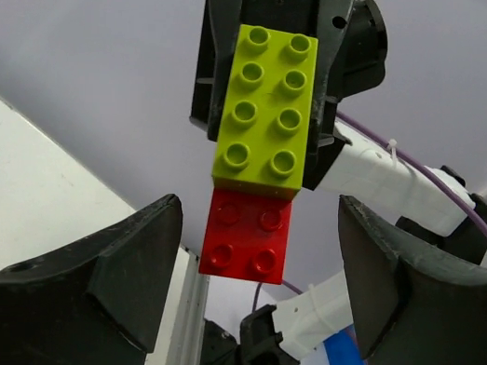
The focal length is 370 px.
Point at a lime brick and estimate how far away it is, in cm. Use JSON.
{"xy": [264, 125], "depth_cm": 13.3}
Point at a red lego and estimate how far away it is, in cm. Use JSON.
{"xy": [244, 247], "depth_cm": 13.6}
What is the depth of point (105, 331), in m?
0.082
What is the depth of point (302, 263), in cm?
82.3
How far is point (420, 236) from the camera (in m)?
0.432
